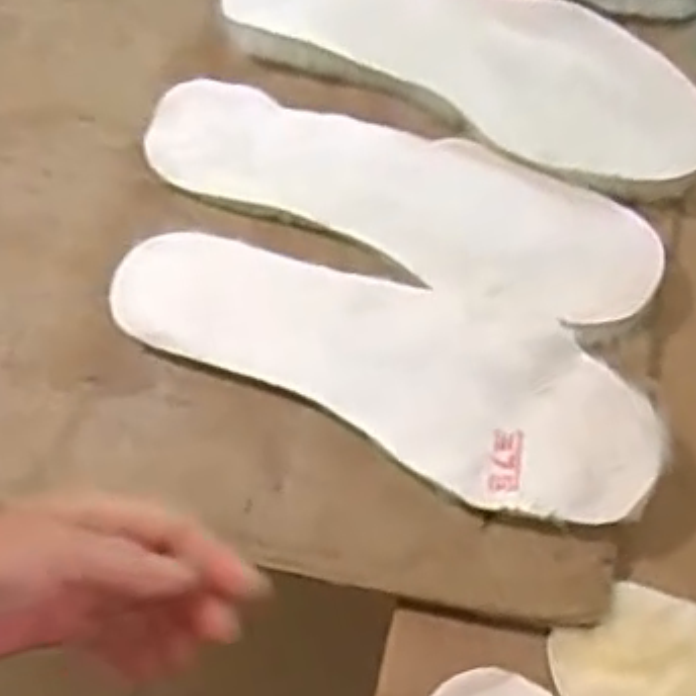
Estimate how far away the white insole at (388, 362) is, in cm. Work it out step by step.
Edges: (109, 310), (667, 454)
Actual span ≈ 27.7 cm
Span in the image = √((667 − 109)² + (454 − 310)²) = 576 px
Focal length ≈ 1120 px
Depth = focal length × actual span ÷ span in the image = 1120 × 27.7 ÷ 576 = 53.9 cm
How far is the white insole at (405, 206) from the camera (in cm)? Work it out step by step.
Edges: (158, 100), (655, 292)
Actual span ≈ 27.6 cm
Span in the image = √((655 − 158)² + (292 − 100)²) = 533 px
Depth = focal length × actual span ÷ span in the image = 1120 × 27.6 ÷ 533 = 58.0 cm
